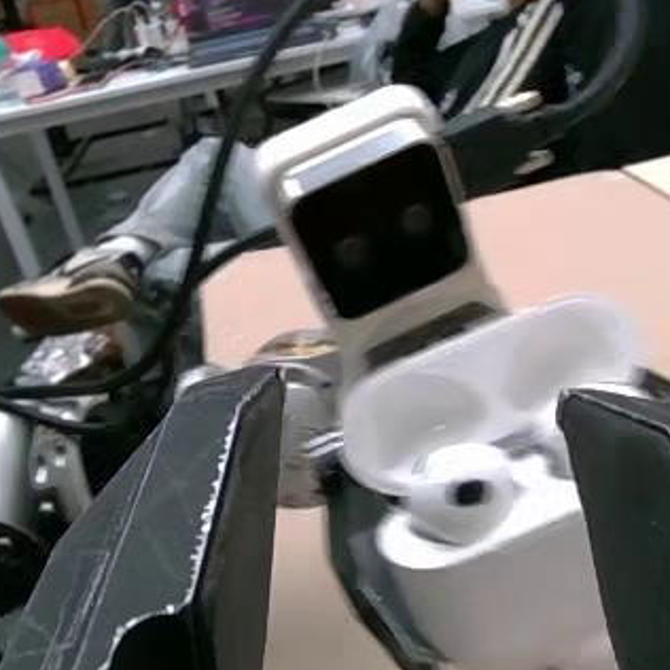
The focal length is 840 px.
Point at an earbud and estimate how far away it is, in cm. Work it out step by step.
Pixel: (465, 490)
Endpoints: (410, 494), (516, 494)
Size in pixels = 516 - 410 = 106 px
Real size ≈ 1.7 cm
Depth = focal length × real size / size in pixels = 840 × 1.7 / 106 = 13.5 cm
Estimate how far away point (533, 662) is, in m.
0.138
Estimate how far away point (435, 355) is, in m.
0.145
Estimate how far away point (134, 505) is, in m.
0.067
